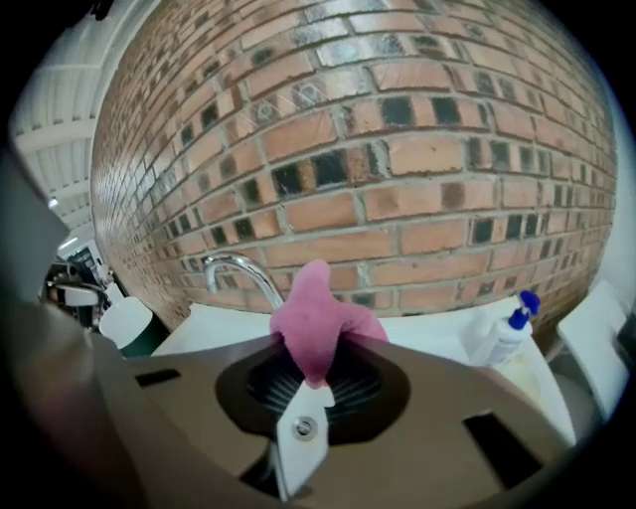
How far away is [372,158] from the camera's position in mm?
176

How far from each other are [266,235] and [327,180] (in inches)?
5.65

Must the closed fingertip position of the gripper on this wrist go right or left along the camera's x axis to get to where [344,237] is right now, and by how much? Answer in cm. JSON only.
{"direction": "right", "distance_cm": 5.0}

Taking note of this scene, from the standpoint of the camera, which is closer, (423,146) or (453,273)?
(423,146)

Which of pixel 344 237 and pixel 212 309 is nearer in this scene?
pixel 344 237

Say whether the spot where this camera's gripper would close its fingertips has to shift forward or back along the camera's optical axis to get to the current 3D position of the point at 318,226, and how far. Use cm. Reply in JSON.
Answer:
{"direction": "forward", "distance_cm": 13.0}

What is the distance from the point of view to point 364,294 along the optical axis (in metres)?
0.27

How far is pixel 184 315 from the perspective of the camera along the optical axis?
62.8 cm

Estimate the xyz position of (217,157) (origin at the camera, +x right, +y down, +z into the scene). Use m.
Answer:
(-0.184, -0.176, 0.219)

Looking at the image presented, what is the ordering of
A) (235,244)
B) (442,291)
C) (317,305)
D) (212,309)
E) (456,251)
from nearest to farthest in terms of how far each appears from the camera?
(317,305), (456,251), (442,291), (235,244), (212,309)

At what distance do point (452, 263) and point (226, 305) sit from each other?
1.919 feet

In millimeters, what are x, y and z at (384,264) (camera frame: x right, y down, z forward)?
(112, 21, 238)

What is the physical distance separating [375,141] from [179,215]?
462 mm

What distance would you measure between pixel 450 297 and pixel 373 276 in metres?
0.17

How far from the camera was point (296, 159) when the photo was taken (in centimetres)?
19.8

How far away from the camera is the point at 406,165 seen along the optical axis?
168mm

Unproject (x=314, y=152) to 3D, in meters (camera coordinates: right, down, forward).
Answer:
(-0.003, -0.142, 0.189)

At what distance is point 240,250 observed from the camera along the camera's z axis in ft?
0.98

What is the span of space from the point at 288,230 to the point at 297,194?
2.47 inches

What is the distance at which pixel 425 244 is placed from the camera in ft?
0.67

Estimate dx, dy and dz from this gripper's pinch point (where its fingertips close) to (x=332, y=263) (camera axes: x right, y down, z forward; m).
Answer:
(0.034, -0.033, 0.154)

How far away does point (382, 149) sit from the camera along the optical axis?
0.17 meters

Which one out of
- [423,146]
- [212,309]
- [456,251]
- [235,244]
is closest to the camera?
[423,146]

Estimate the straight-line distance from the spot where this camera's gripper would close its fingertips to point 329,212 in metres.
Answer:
0.17

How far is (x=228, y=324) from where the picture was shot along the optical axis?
390 mm

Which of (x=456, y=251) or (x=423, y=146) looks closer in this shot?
(x=423, y=146)

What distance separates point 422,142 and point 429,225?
118 millimetres
